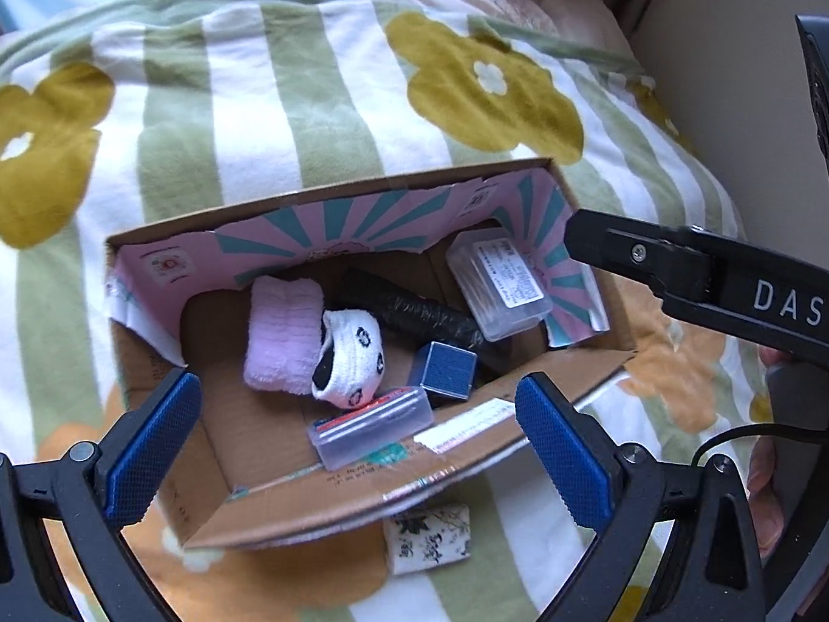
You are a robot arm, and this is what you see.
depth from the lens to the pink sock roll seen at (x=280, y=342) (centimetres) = 24.0
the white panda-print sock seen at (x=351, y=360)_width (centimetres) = 4.1
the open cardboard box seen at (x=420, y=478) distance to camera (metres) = 0.170
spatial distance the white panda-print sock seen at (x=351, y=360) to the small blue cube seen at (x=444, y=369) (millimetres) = 70
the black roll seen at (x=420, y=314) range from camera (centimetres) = 27.8
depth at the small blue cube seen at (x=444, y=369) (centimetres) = 25.5
